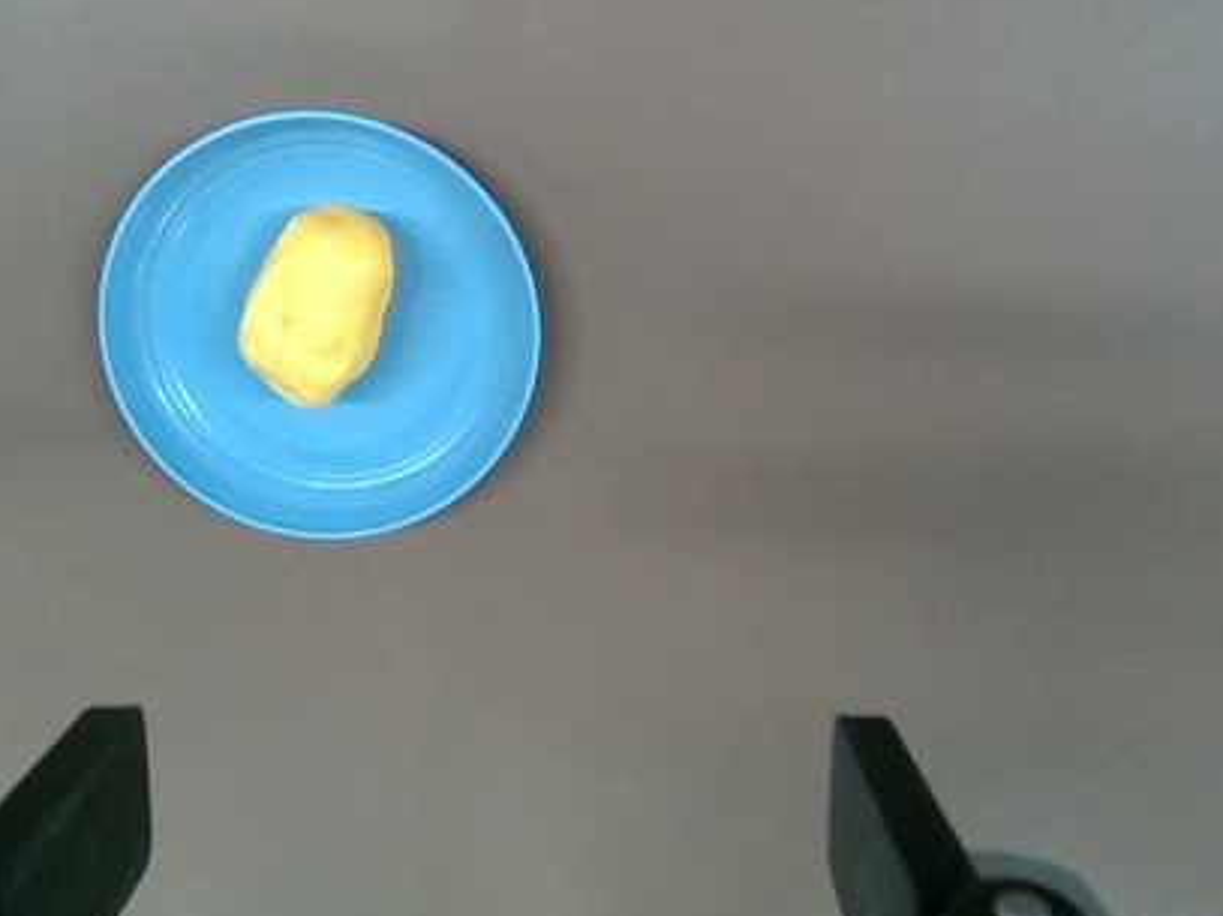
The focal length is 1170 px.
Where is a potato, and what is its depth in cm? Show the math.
Pixel: (320, 295)
Edges: (278, 391), (366, 214)
Size in the image = √((366 − 278)² + (391 − 214)²) = 198 px
Physical size ≈ 8.7 cm
Depth = focal length × physical size / size in the image = 1170 × 8.7 / 198 = 51.4 cm
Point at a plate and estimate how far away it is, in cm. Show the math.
Pixel: (380, 461)
Edges: (100, 324), (539, 324)
Size in the image = 539 − 100 = 439 px
Physical size ≈ 19.8 cm
Depth = focal length × physical size / size in the image = 1170 × 19.8 / 439 = 52.8 cm
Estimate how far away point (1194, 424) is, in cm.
55.2
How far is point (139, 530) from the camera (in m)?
0.56
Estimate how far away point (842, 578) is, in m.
0.57
